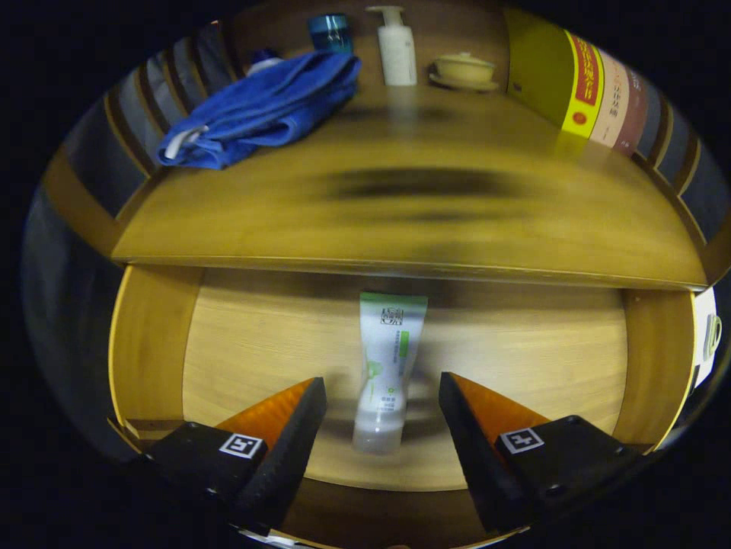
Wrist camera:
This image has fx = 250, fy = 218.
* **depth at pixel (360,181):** 12 cm
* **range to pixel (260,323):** 20 cm
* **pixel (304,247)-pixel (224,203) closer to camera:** pixel (304,247)
